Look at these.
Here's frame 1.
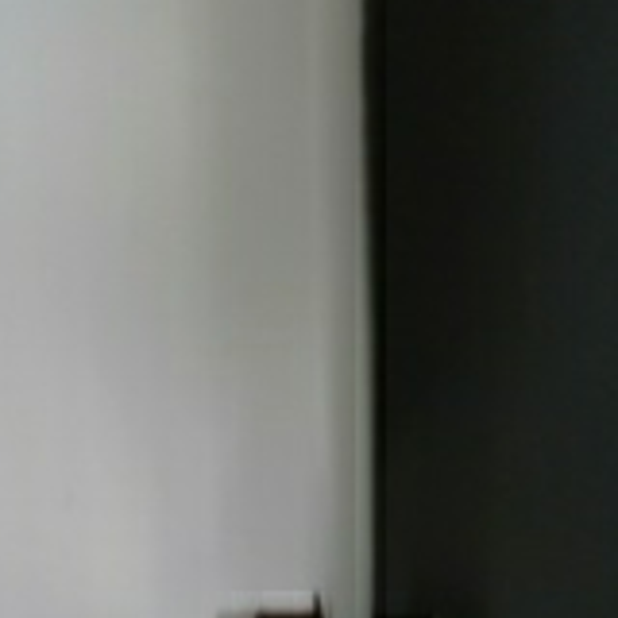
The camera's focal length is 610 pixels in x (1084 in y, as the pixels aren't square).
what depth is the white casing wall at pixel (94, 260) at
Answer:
0.142 meters.
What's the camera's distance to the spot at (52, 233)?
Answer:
0.141 meters.
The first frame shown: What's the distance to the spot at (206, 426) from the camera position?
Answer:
0.146 meters.
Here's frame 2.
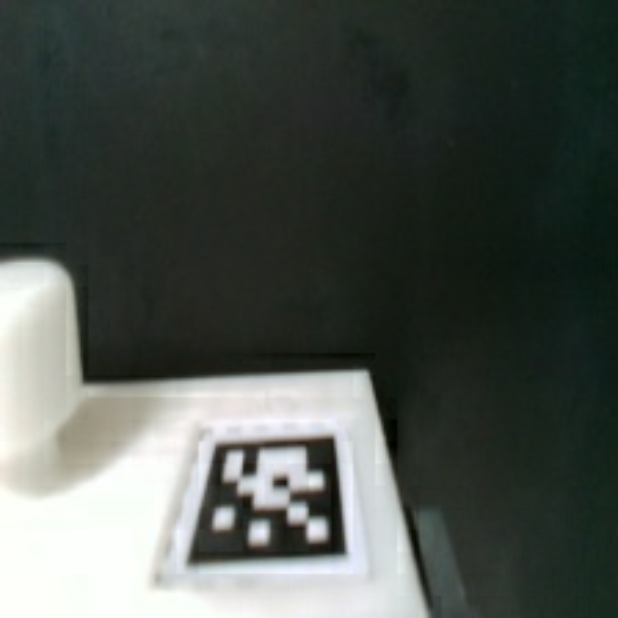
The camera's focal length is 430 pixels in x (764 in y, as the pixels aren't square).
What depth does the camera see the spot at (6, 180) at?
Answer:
0.088 meters.
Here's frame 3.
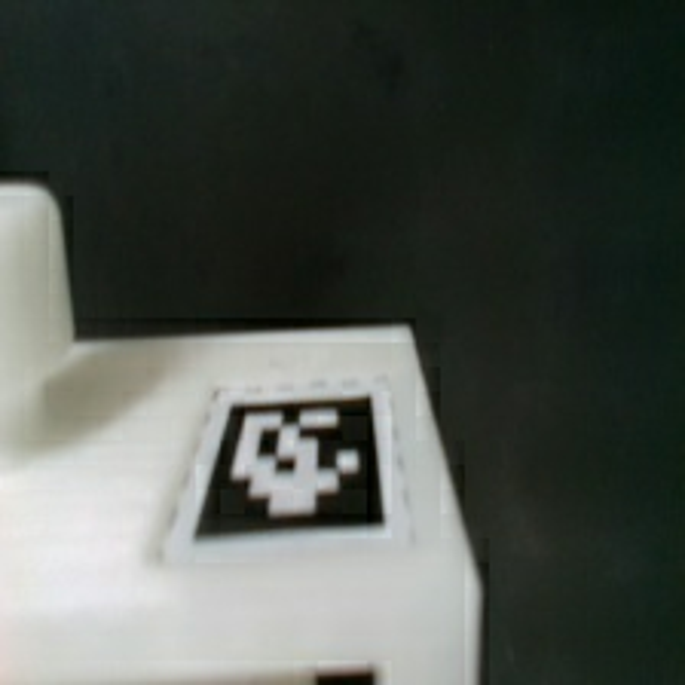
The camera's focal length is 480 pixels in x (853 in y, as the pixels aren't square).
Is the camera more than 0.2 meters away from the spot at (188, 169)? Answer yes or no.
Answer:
No.
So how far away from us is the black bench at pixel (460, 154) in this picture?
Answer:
0.120 meters.
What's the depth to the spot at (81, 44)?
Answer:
0.114 meters.
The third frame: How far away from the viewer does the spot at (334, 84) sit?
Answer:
0.117 meters.
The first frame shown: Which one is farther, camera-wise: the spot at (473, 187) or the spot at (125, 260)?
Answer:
The spot at (473, 187).
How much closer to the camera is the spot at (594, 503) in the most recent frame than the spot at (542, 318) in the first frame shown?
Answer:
0.051 meters.
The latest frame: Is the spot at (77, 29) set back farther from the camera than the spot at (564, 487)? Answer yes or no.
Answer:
No.
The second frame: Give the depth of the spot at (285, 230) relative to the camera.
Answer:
0.089 meters.
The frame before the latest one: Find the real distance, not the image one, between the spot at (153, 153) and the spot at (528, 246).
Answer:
0.077 meters.
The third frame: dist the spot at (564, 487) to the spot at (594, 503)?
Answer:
0.010 meters.
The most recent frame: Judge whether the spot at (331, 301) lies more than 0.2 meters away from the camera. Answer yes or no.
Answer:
No.
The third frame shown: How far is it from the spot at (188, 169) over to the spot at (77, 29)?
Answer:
0.030 meters.
